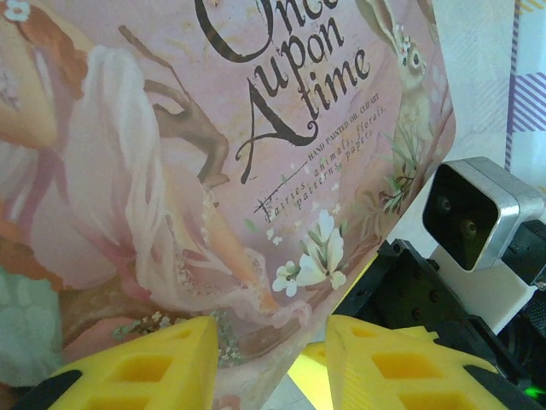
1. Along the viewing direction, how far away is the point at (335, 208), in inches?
The camera is 5.1 inches from the point at (335, 208).
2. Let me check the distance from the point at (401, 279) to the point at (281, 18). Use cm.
I'd say 15.1 centimeters.
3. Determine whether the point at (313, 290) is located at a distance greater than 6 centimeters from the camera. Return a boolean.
true
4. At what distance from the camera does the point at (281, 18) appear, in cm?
The camera is 10.2 centimeters from the point at (281, 18).
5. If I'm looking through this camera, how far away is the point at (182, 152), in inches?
About 3.5 inches from the camera.
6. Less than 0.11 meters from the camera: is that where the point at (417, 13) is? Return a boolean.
false
